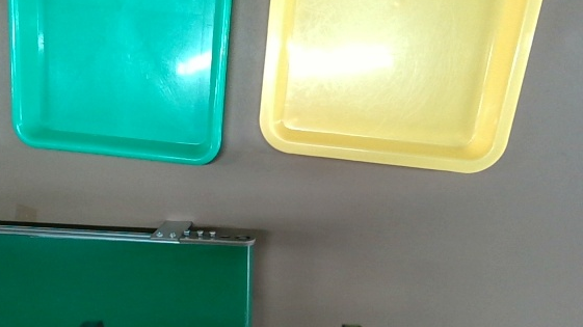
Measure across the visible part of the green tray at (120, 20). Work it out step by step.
Actual size ≈ 25.1 cm
Edges: (10, 50), (227, 50)
Apparent size = 227 − 10 = 217 px
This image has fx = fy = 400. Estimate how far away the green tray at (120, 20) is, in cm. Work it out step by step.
Distance = focal length × actual size / apparent size = 400 × 25.1 / 217 = 46.3 cm
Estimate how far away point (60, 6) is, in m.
0.47
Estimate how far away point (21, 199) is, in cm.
52.4
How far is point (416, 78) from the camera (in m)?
0.44
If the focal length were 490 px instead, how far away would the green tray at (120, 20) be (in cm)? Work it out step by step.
Distance = focal length × actual size / apparent size = 490 × 25.1 / 217 = 56.7 cm
